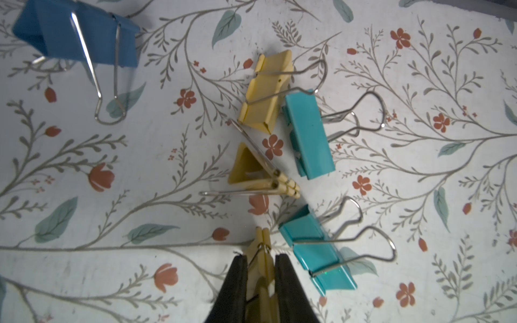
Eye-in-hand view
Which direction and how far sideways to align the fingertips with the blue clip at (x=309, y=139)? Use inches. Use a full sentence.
Relative to the jaws, the side-to-side position of the blue clip at (x=309, y=139) is 1.2 inches right.
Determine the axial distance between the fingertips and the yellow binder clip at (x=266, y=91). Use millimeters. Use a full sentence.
In the pointing direction, the distance still to close between the jaws and the yellow binder clip at (x=266, y=91) is 65 millimeters.
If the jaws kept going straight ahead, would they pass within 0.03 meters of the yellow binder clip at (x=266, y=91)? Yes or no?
no
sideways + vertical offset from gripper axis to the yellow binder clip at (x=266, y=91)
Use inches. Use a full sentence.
The in-plane displacement from the gripper axis to the yellow binder clip at (x=266, y=91) amounts to 0.2 inches right and 2.9 inches up.
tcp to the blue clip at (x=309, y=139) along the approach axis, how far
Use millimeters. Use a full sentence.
The remaining forward travel before the fingers are even with the blue clip at (x=309, y=139) is 42 millimeters.
